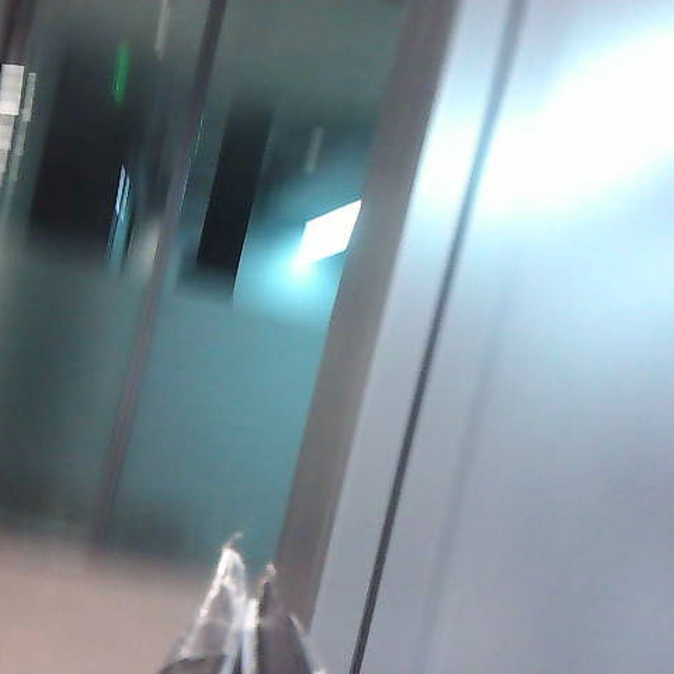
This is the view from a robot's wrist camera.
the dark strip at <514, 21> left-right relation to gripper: Right
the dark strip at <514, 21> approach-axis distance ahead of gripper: 26 centimetres
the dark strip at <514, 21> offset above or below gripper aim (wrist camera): Up 6 centimetres
